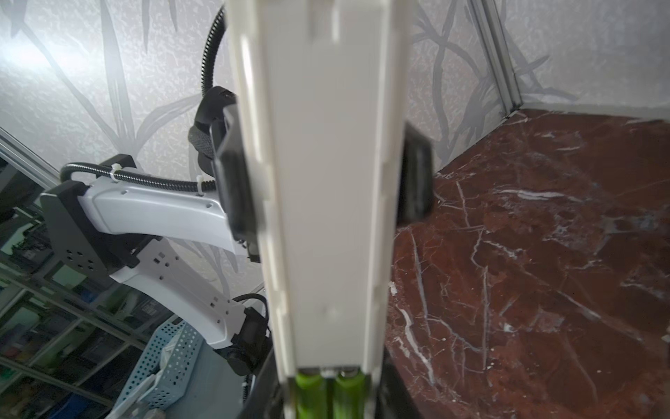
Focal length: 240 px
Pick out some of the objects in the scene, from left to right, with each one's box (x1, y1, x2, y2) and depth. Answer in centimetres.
- light blue plastic basket: [114, 321, 203, 410]; 62.9 cm
- green battery: [295, 373, 329, 419]; 6.7 cm
- green battery: [333, 372, 367, 419]; 6.6 cm

